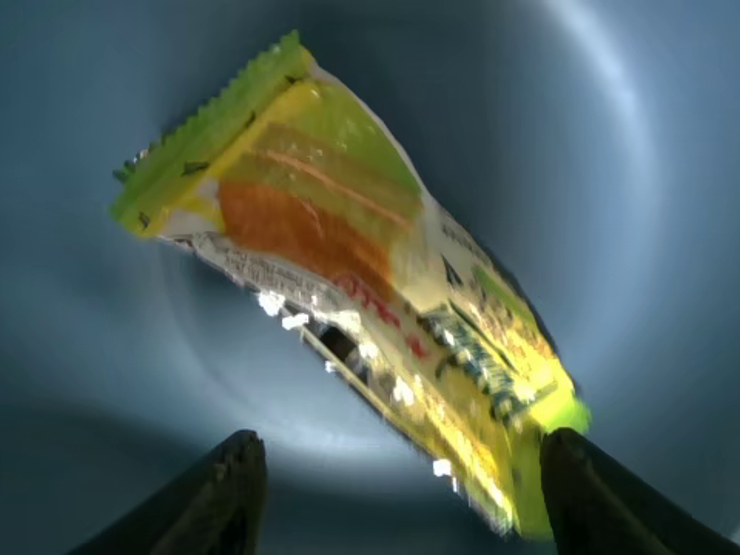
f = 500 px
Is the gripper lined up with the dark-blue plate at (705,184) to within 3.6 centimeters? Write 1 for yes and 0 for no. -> 0
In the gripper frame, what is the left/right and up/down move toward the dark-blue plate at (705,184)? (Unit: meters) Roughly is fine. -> Move the gripper 0.08 meters right and 0.04 meters up.
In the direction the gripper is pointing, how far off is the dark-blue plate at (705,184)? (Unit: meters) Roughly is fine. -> Roughly 0.06 meters ahead of the tips.
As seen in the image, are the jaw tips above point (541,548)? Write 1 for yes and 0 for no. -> 1.
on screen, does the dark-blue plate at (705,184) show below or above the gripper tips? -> In the photo, the dark-blue plate at (705,184) is above the gripper tips.
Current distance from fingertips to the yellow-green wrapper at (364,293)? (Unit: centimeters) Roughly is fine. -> I'd put it at 3 centimeters.
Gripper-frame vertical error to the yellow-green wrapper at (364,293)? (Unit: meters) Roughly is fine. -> It's 0.02 meters up in the gripper's frame.
